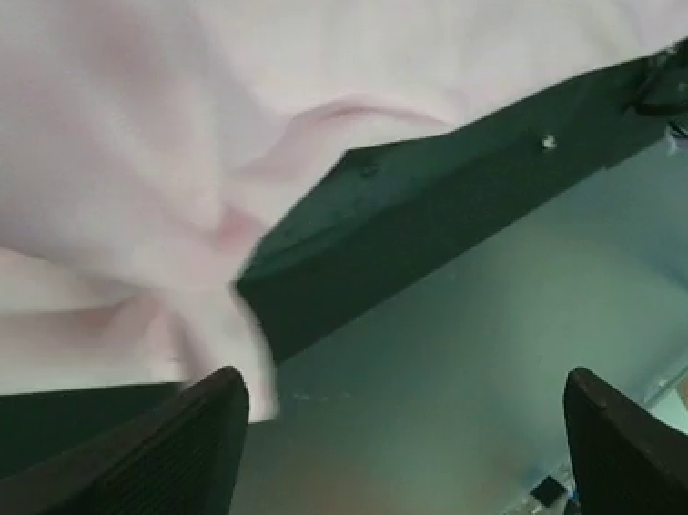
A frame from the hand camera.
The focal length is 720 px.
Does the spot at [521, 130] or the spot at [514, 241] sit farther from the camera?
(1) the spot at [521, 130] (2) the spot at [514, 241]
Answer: (2)
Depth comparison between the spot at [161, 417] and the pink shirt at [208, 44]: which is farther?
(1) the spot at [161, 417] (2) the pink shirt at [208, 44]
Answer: (2)
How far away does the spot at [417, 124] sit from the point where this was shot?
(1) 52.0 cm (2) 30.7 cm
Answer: (2)
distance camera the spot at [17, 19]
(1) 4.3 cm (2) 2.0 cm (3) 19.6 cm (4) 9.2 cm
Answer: (3)
